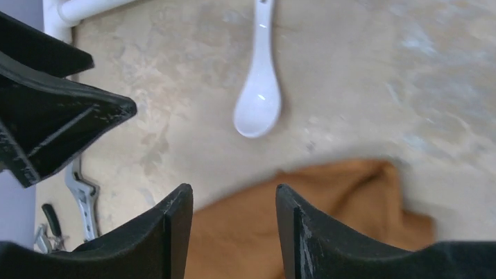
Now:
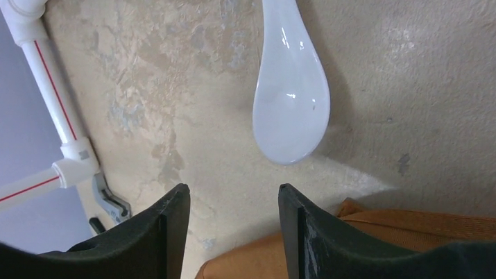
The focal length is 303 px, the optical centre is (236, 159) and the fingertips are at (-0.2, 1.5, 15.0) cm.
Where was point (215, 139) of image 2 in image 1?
[200, 130]
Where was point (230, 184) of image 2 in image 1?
[203, 163]
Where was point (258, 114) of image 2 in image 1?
[241, 107]
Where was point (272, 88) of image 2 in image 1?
[252, 94]
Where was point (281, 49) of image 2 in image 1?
[259, 79]
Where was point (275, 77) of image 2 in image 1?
[254, 90]
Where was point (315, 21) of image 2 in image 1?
[279, 68]
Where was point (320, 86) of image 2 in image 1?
[276, 98]
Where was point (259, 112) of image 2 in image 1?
[242, 106]
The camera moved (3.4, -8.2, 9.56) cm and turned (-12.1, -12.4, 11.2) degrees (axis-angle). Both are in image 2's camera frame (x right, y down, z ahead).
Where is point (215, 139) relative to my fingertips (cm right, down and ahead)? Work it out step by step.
Same point in image 1: (200, 130)
Lens distortion: small
Without the rotation = (200, 130) rotated by (12.1, 12.4, -11.2) degrees = (254, 65)
Parallax in y = 65 - 139 = -74 px
Pixels from centre = 65 - 159 = -94 px
Depth = (focal length * move down - pixels from centre * move ahead) / parallax = (303 * (-8.2) - (-94) * 9.56) / (-74) = (-2484.6 - (-898.64)) / (-74) = -1585.96 / (-74) = 21.4 cm
Right of the camera = (x - centre x) * depth / focal length = (215 - 236) * 21.4 / 303 = -1.5 cm
Down from the camera = (y - centre y) * depth / focal length = (139 - 159) * 21.4 / 303 = -1.4 cm
Offset = (right, down, depth) - fingertips = (-1.5, -1.4, 21.4) - (-0.2, 1.5, 15.0) = (-1.3, -2.9, 6.4) cm
Between the fingers? no
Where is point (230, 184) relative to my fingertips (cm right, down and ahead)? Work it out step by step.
Same point in image 1: (203, 163)
Lens distortion: small
Without the rotation = (203, 163) rotated by (12.1, 12.4, -11.2) degrees = (264, 98)
Parallax in y = 98 - 184 = -86 px
Pixels from centre = 98 - 159 = -61 px
Depth = (focal length * move down - pixels from centre * move ahead) / parallax = (303 * (-8.2) - (-61) * 9.56) / (-86) = (-2484.6 - (-583.16)) / (-86) = -1901.44 / (-86) = 22.1 cm
Right of the camera = (x - centre x) * depth / focal length = (230 - 236) * 22.1 / 303 = -0.4 cm
Down from the camera = (y - centre y) * depth / focal length = (184 - 159) * 22.1 / 303 = 1.8 cm
Offset = (right, down, depth) - fingertips = (-0.4, 1.8, 22.1) - (-0.2, 1.5, 15.0) = (-0.2, 0.3, 7.1) cm
Between the fingers? no
